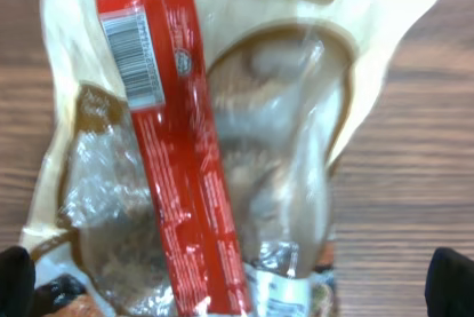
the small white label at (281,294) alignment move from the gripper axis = right: 0.9 inches, down: 2.0 inches
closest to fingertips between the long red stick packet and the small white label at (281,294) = small white label
